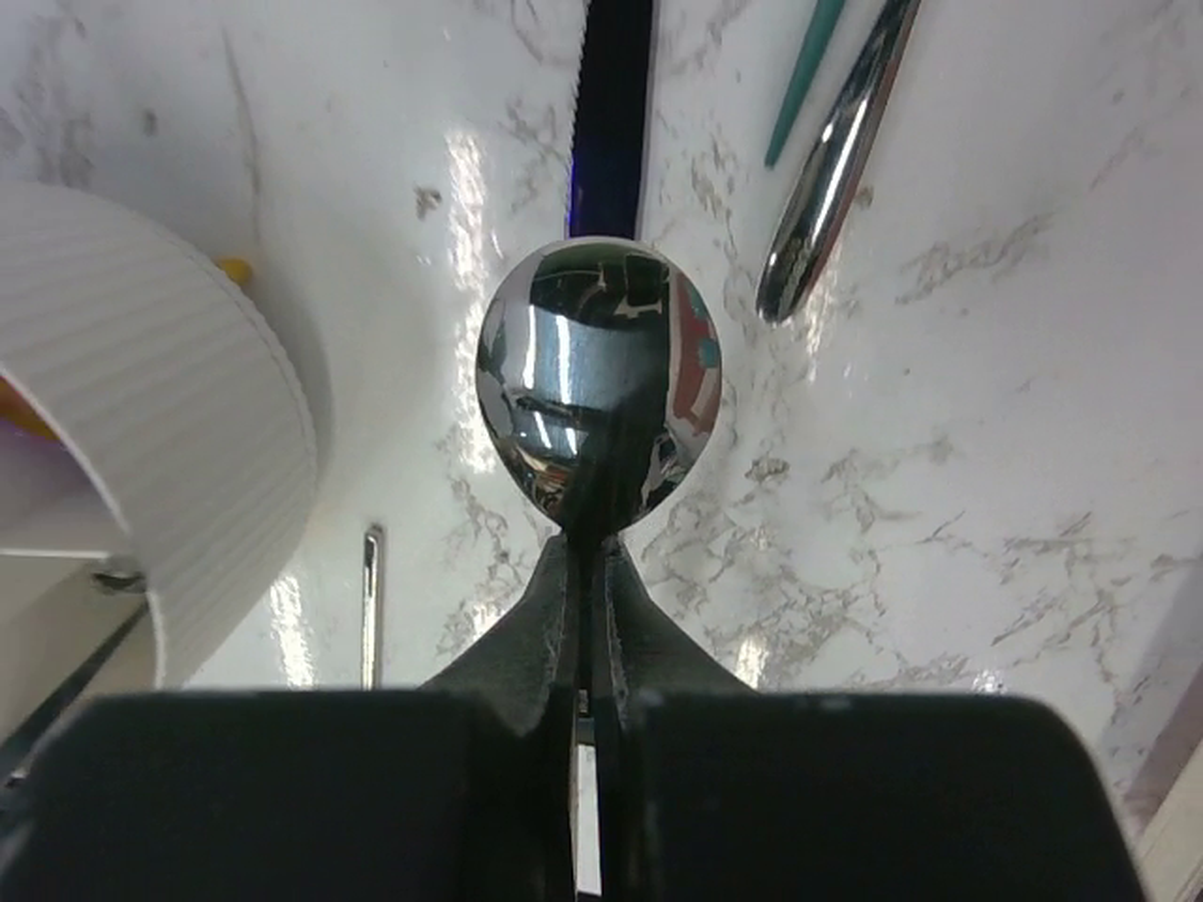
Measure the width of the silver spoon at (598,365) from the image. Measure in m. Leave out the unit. 0.043
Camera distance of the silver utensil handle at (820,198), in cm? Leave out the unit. 18.8
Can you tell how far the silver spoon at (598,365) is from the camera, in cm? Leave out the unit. 11.9
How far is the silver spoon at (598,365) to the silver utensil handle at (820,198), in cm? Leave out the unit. 10.3
